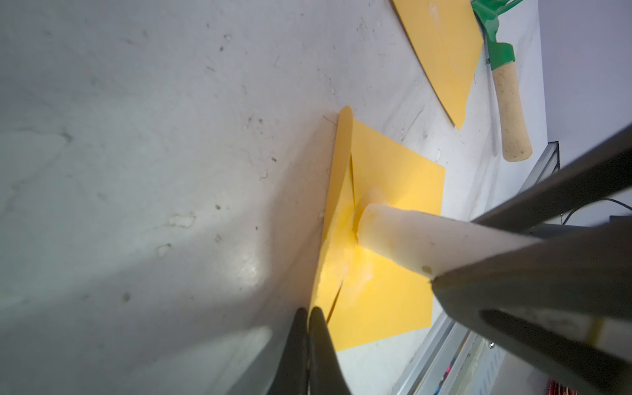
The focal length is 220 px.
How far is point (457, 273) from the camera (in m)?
0.073
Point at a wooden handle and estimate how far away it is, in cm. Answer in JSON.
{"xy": [511, 112], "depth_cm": 21.9}
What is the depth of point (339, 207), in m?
0.109
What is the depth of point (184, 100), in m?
0.071
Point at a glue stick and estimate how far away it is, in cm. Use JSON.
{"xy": [394, 236], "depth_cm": 9.7}
